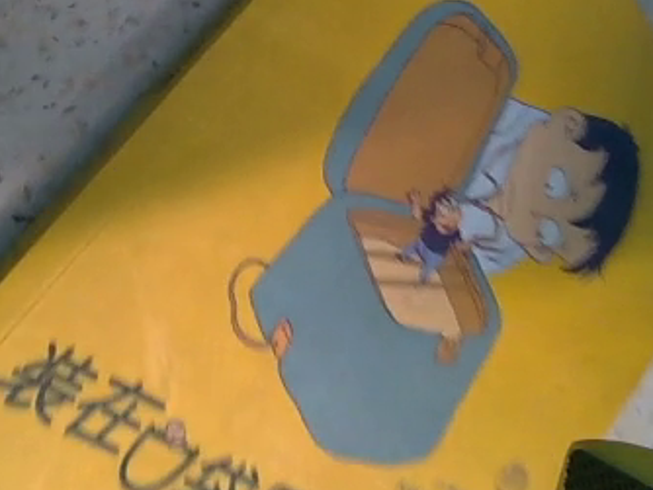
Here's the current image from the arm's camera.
point (294, 426) depth estimate: 0.17m
point (315, 463) depth estimate: 0.17m
point (73, 163) depth estimate: 0.15m
point (22, 82) depth estimate: 0.14m
